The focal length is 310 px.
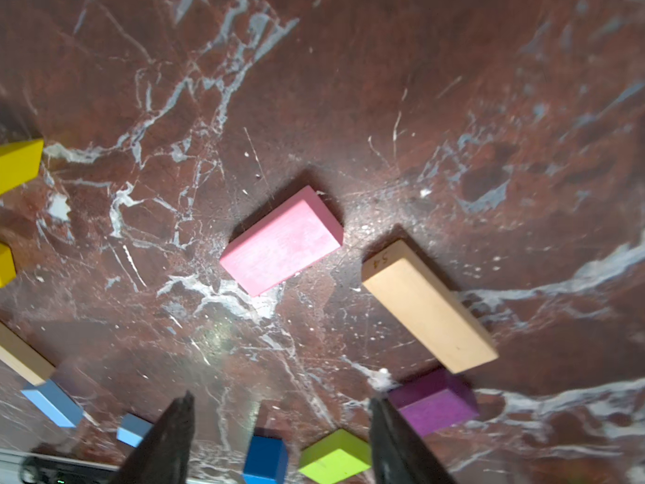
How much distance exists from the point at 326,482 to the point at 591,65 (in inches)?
12.32

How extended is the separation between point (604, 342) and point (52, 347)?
0.420 meters

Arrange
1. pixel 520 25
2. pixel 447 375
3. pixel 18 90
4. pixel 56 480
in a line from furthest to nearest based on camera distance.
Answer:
pixel 56 480 → pixel 447 375 → pixel 18 90 → pixel 520 25

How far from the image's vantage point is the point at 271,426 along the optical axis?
281 mm

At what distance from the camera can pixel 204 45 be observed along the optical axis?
124 mm

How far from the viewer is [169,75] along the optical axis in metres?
0.131

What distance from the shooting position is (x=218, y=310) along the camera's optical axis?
210mm

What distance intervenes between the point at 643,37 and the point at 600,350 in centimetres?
14.2

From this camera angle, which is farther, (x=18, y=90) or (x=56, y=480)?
(x=56, y=480)

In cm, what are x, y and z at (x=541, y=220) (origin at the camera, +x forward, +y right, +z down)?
(15.2, 9.4, -0.9)

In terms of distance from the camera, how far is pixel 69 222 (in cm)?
18.7

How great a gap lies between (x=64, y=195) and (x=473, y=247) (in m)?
0.233

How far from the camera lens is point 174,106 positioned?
0.454 ft

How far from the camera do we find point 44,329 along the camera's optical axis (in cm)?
26.2

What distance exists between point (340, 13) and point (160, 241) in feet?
0.490

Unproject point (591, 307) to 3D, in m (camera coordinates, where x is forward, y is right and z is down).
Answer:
(0.173, 0.129, 0.029)

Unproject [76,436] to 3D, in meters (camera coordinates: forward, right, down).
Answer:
(0.384, -0.325, 0.240)

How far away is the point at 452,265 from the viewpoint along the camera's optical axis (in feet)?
0.558

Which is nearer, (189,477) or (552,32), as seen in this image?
(552,32)

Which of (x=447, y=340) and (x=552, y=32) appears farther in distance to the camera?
(x=447, y=340)

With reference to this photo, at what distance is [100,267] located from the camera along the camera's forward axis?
20.6 centimetres

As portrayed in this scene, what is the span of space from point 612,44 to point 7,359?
1.530 feet

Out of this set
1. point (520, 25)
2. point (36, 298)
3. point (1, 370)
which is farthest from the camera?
point (1, 370)
